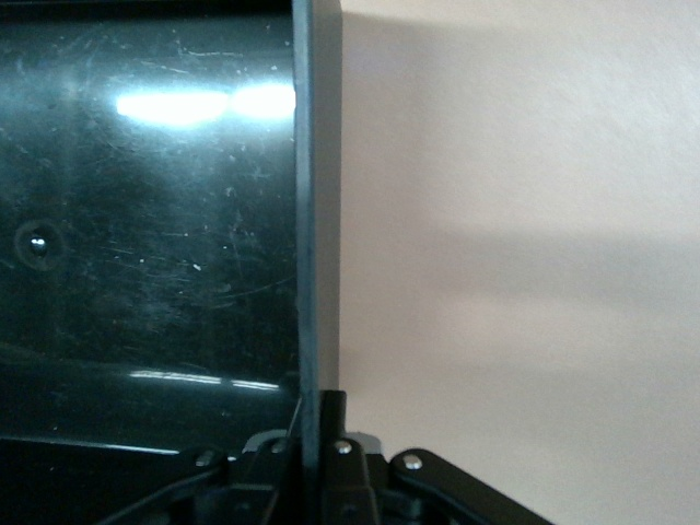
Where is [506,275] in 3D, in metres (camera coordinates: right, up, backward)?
(0.080, -0.006, -0.219)

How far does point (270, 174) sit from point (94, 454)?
0.601 ft

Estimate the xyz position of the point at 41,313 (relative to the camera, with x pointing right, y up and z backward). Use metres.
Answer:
(-0.176, -0.028, -0.237)

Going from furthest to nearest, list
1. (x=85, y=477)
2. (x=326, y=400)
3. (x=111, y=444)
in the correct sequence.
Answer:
(x=111, y=444), (x=85, y=477), (x=326, y=400)

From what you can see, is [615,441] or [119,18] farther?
[615,441]

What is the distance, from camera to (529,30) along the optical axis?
19.2cm

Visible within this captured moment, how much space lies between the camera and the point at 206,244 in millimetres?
218

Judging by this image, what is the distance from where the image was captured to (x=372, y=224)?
8.60 inches

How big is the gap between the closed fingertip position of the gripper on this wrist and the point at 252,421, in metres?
0.081

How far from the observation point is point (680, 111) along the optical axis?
0.194 metres

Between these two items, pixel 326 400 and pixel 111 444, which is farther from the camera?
pixel 111 444

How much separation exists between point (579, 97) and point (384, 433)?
0.667ft

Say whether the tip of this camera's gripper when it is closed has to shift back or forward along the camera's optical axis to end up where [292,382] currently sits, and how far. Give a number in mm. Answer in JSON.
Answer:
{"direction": "forward", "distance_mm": 57}

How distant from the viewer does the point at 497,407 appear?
23.7 cm

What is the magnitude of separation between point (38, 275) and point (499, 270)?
0.250m

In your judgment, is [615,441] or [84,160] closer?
[84,160]

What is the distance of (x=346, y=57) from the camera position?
0.658ft

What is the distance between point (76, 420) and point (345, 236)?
7.42 inches

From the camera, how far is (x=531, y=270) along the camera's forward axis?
0.713 ft

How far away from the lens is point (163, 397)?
0.770 feet

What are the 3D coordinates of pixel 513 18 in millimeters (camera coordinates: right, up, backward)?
(73, 112, -191)

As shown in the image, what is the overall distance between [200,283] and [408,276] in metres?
0.110

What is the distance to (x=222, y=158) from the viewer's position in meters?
0.208

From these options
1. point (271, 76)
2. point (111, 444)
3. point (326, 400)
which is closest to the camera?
point (326, 400)

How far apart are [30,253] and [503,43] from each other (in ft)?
0.877

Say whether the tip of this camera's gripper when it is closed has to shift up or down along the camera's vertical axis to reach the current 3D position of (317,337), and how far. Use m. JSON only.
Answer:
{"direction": "up", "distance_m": 0.039}

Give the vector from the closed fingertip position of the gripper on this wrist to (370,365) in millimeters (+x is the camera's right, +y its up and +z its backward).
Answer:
(21, 3, -73)
